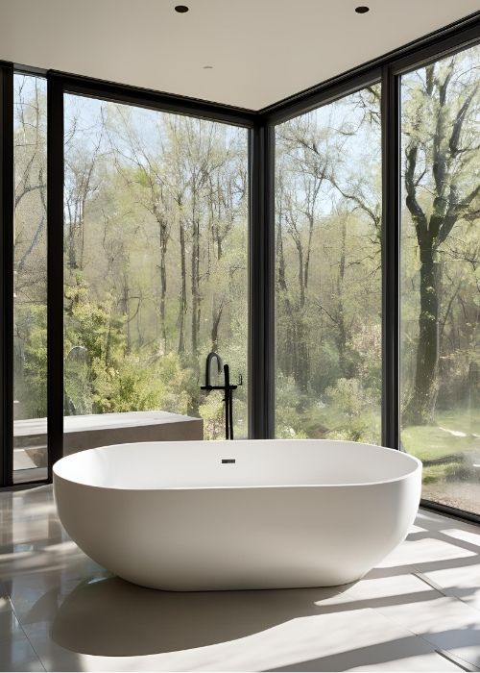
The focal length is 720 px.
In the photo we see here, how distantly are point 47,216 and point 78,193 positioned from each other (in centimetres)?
29

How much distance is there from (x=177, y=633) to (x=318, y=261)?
128 inches

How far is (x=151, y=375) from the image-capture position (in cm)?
529

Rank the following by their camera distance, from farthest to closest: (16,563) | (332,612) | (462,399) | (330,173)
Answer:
(330,173) > (462,399) > (16,563) > (332,612)

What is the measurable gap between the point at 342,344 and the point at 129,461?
6.15 ft

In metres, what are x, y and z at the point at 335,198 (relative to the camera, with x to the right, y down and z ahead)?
(0.69, -0.99, 5.15)

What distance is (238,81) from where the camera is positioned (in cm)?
499

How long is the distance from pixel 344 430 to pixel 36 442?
2.13 m

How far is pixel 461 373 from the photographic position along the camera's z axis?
163 inches

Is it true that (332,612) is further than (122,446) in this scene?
No

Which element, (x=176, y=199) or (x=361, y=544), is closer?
(x=361, y=544)

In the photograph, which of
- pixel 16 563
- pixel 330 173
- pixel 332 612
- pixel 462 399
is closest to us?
pixel 332 612

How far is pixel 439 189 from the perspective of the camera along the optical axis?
429 centimetres

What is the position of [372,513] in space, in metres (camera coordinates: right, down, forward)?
(0.54, 0.72, 2.91)

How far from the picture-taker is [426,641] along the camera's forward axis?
2568 millimetres

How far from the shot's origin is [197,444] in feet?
13.3

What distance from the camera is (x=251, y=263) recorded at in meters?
5.88

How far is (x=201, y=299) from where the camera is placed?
5.61 metres

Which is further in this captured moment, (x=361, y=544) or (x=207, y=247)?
(x=207, y=247)

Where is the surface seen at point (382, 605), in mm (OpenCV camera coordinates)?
(576, 1084, 2893)

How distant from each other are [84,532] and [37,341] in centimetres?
214

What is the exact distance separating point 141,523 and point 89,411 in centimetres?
229

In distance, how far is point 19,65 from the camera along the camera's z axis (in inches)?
186
